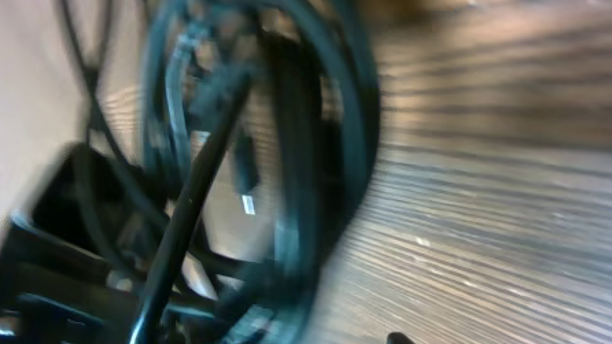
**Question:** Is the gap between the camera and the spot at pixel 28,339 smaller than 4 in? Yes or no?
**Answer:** No

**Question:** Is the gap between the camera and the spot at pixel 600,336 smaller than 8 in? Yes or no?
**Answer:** Yes

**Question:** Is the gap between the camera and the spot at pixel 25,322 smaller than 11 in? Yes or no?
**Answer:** Yes

